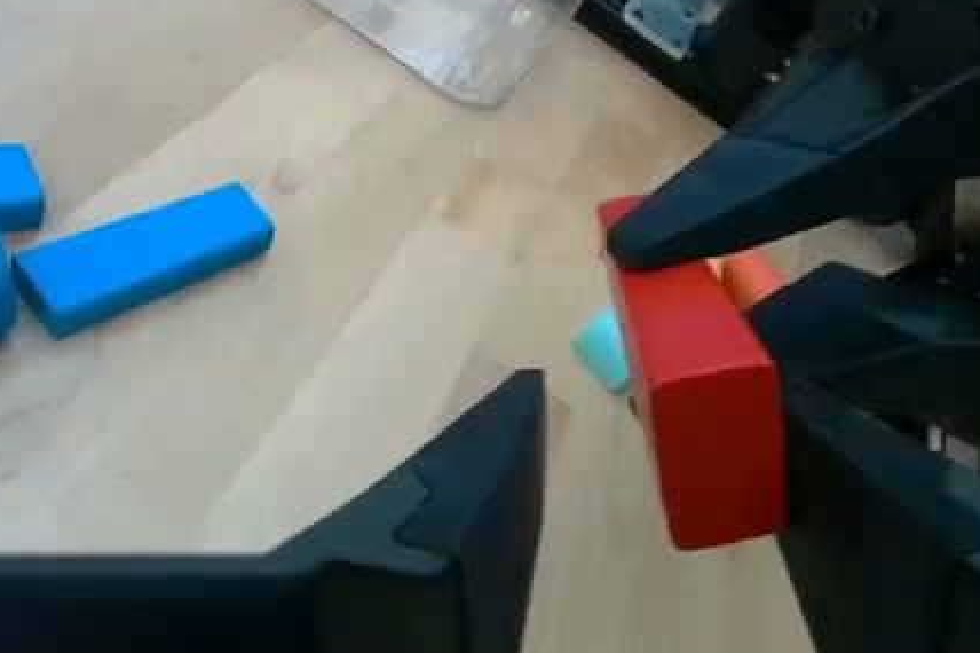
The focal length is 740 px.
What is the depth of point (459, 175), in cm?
35.5
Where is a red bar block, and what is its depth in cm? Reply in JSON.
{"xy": [704, 376], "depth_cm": 8.6}
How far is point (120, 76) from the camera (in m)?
0.28
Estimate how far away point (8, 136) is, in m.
0.25
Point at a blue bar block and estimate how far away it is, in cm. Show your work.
Position in the image: (90, 276)
Endpoints: (131, 219), (160, 296)
Size in pixels = √((160 − 131)² + (296 − 219)²) = 82 px
True size ≈ 2.7 cm
Depth = focal length × true size / size in pixels = 740 × 2.7 / 82 = 24.4 cm
